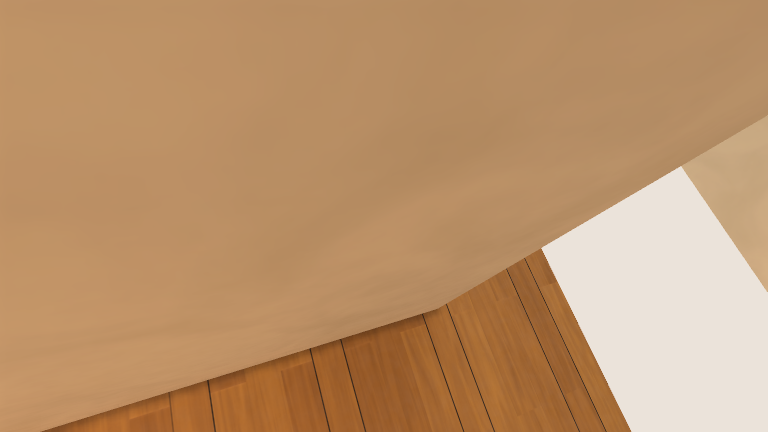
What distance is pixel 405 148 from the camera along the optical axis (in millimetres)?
319

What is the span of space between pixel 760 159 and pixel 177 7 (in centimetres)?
310.4

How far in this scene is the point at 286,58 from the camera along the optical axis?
196 mm

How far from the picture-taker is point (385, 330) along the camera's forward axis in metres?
1.677

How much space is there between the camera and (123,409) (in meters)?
1.341

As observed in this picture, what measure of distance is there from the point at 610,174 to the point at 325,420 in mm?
1354

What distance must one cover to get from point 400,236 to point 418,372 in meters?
1.272

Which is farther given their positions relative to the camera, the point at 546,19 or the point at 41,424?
the point at 41,424

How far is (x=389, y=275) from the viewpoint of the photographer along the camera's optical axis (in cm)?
76.1

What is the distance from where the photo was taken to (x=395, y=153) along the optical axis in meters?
0.321

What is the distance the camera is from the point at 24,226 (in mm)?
253

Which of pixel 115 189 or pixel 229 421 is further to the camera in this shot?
pixel 229 421

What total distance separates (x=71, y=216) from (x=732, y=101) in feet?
2.250

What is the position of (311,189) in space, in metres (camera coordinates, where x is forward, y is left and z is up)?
(0.332, 0.063, 0.023)

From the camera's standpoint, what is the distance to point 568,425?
1692mm

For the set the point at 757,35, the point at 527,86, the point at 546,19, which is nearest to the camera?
the point at 546,19

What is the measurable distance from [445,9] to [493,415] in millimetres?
1779

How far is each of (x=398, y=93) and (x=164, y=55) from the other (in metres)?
0.133

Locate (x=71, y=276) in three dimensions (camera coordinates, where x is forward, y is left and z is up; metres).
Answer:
(0.338, 0.276, -0.053)

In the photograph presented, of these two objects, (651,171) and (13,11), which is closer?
(13,11)

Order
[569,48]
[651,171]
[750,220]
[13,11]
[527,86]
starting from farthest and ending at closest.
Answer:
1. [750,220]
2. [651,171]
3. [527,86]
4. [569,48]
5. [13,11]

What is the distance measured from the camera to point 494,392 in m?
1.676

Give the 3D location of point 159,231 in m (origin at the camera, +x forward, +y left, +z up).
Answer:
(0.315, 0.185, -0.013)
